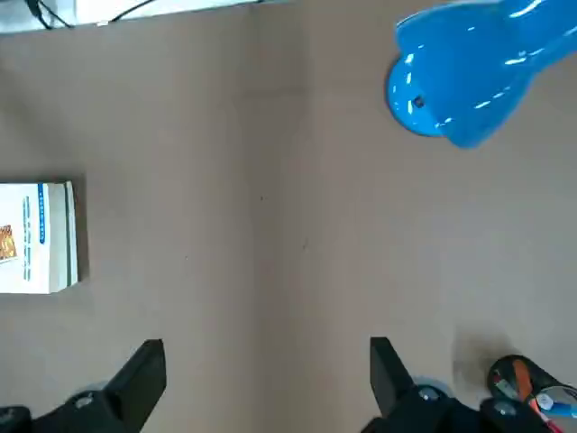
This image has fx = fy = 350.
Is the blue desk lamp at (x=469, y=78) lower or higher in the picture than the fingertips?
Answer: higher
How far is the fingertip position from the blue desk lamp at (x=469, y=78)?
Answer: 21.2 centimetres
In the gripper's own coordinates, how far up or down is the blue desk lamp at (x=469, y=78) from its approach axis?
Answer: up 13.9 centimetres
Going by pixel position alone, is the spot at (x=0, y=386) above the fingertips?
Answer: no
